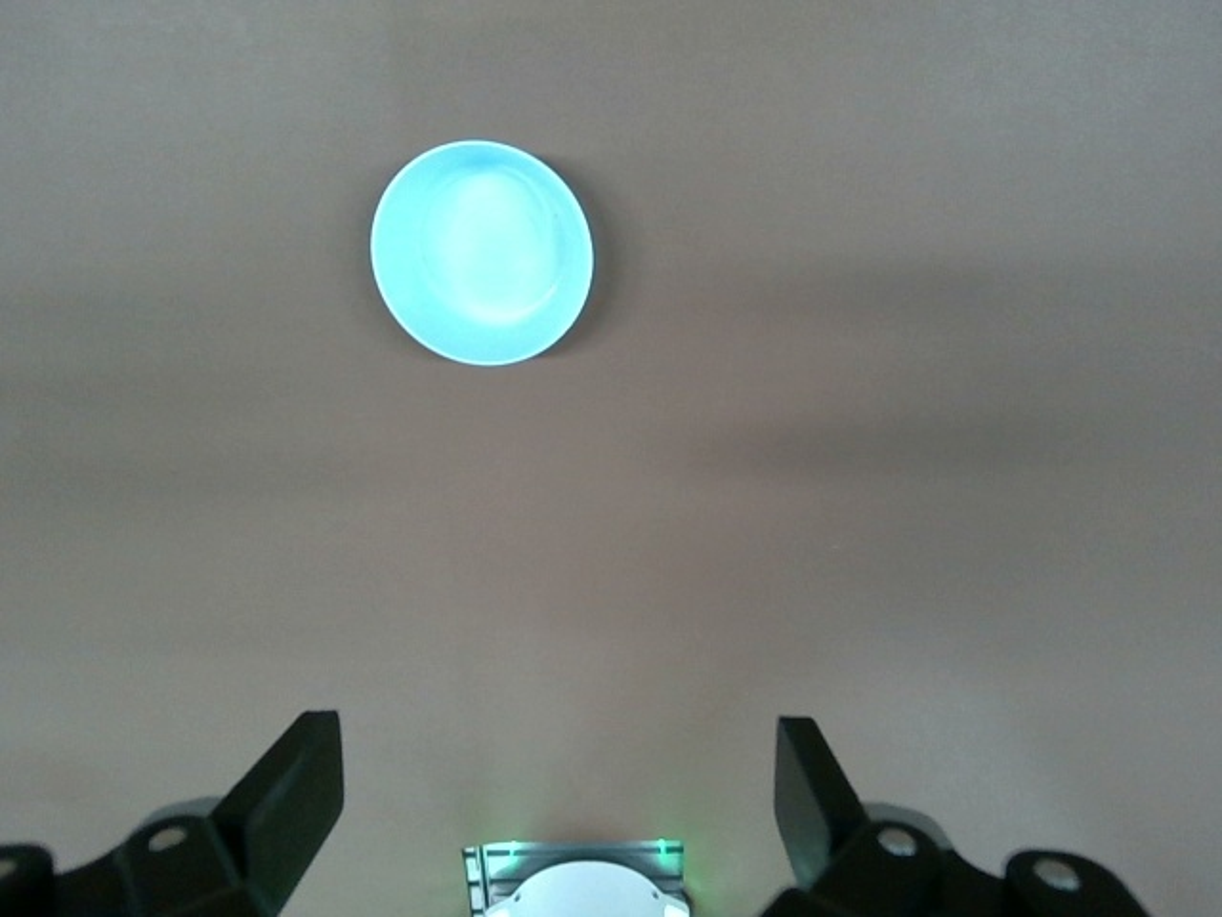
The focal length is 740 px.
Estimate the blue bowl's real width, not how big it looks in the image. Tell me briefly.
Probably around 12 cm.
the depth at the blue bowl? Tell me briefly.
44 cm, roughly.
